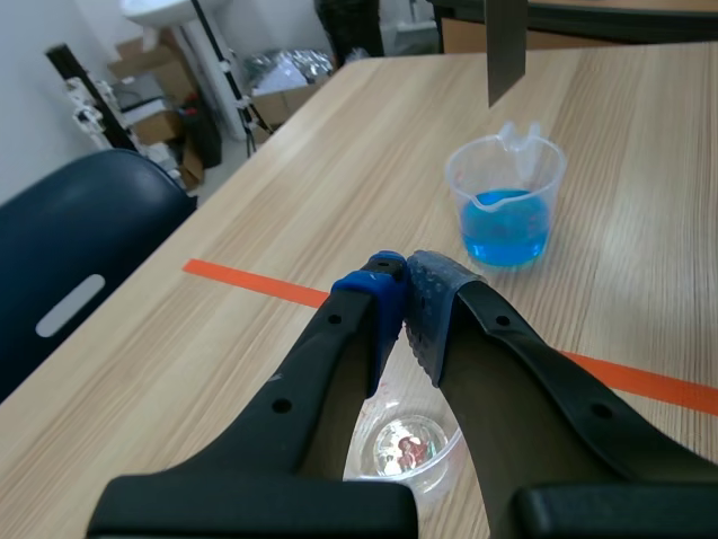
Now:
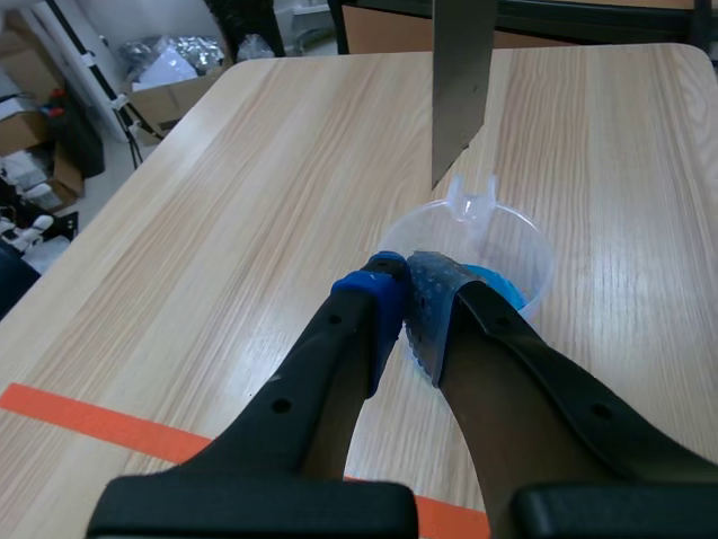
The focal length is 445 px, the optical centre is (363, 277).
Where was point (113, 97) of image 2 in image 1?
[239, 98]
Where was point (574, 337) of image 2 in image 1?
[588, 245]
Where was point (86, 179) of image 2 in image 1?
[206, 169]
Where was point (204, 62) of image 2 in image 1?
[314, 72]
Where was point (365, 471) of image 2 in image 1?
hidden
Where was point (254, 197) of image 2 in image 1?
[360, 154]
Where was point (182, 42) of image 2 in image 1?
[297, 54]
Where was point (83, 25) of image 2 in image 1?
[219, 40]
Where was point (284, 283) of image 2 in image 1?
[379, 207]
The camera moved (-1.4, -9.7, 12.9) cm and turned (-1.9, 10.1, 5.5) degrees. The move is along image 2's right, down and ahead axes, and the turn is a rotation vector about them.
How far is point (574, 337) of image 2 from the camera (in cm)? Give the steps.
In image 1: (588, 245)
Lens distortion: small
With the camera's turn undone = (588, 245) rotated by (1.9, -10.1, -5.5) degrees = (493, 216)
Disparity in y = 216 - 337 = -121 px
Pixels from centre = 216 - 277 = -61 px
Depth = (focal length * move down - pixels from centre * move ahead) / disparity = (445 * (-9.7) - (-61) * 12.9) / (-121) = (-4316.5 - (-786.9)) / (-121) = -3529.6 / (-121) = 29.2 cm
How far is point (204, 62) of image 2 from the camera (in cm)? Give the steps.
In image 1: (314, 72)
Lens distortion: small
With the camera's turn undone = (314, 72) rotated by (1.9, -10.1, -5.5) degrees = (209, 55)
Disparity in y = 55 - 62 = -7 px, too small to triangulate
Depth: about 215.9 cm
